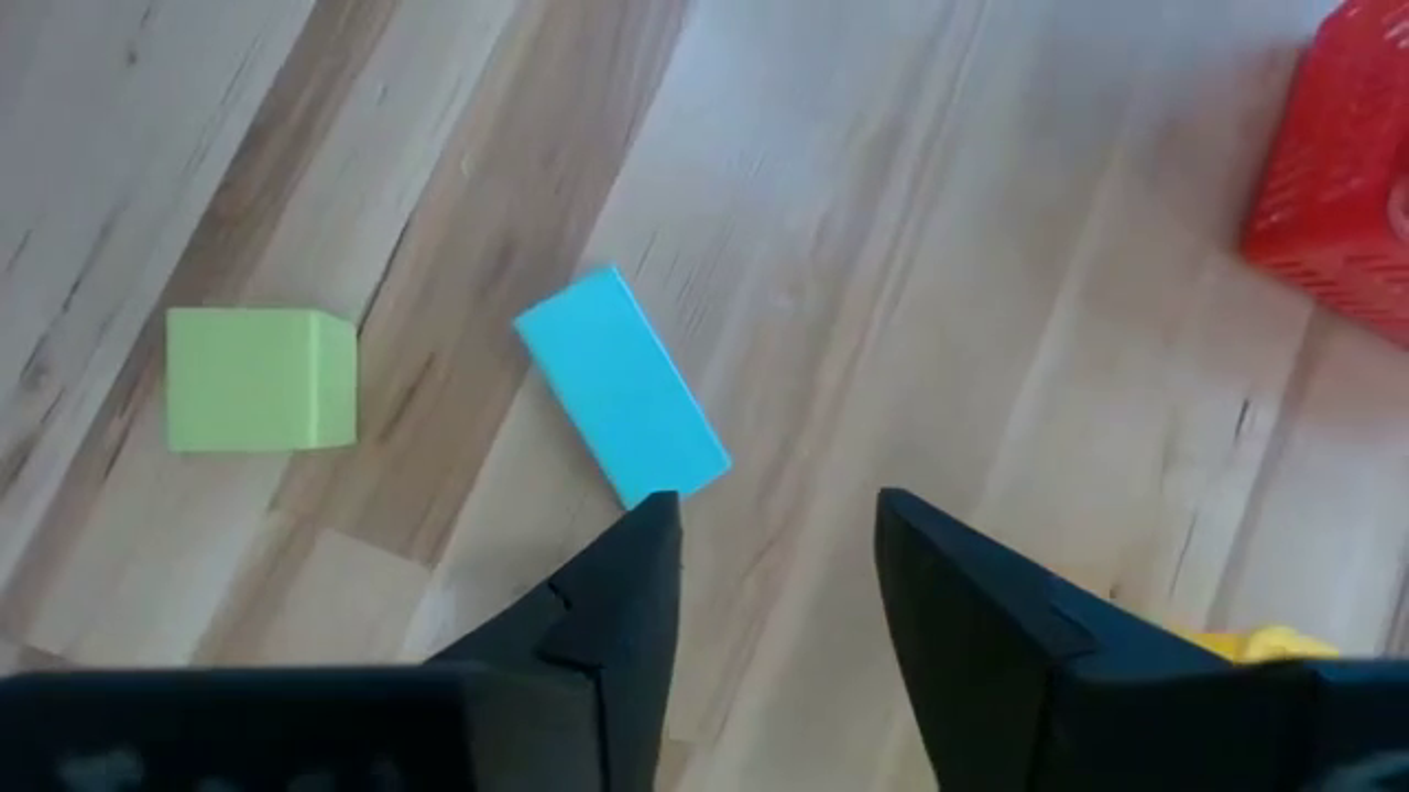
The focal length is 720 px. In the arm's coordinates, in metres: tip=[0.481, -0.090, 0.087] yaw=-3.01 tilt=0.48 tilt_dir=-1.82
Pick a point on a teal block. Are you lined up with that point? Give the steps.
Teal block: at (621, 412)
Spot straight below the gripper: (694, 492)
Error right in the picture ≈ -0.020 m
Error up in the picture ≈ 0.021 m
Picture right, in the arm's axes = (cos(yaw), sin(yaw)) = (cos(-3.01), sin(-3.01)) = (-0.991, -0.131)
Picture up, in the arm's axes = (-sin(yaw), cos(yaw)) = (0.131, -0.991)
Move = error right · picture right + error up · picture up = -0.020 · (-0.991, -0.131) + 0.021 · (0.131, -0.991) = (0.023, -0.018) m
Goal = tip + move = (0.481, -0.090) + (0.023, -0.018) = (0.504, -0.108) m
Distance to move = √(0.023² + (-0.018)²) = 0.029 m
Lined up (within 0.02 m)? 0.029 ≥ 0.02, so no
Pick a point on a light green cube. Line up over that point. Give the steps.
Light green cube: at (260, 381)
Spot straight below the gripper: (694, 492)
Error right in the picture ≈ -0.099 m
Error up in the picture ≈ 0.025 m
Picture right, in the arm's axes = (cos(yaw), sin(yaw)) = (cos(-3.01), sin(-3.01)) = (-0.991, -0.131)
Picture up, in the arm's axes = (-sin(yaw), cos(yaw)) = (0.131, -0.991)
Move = error right · picture right + error up · picture up = -0.099 · (-0.991, -0.131) + 0.025 · (0.131, -0.991) = (0.101, -0.012) m
Goal = tip + move = (0.481, -0.090) + (0.101, -0.012) = (0.582, -0.102) m
Distance to move = √(0.101² + (-0.012)²) = 0.102 m
Already lined up (within 0.02 m)? 0.102 ≥ 0.02, so no
